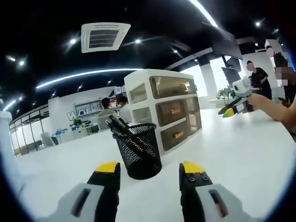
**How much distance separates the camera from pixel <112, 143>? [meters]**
0.443 m

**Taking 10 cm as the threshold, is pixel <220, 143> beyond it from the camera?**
yes

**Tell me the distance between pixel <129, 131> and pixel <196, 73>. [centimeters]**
478.8 cm

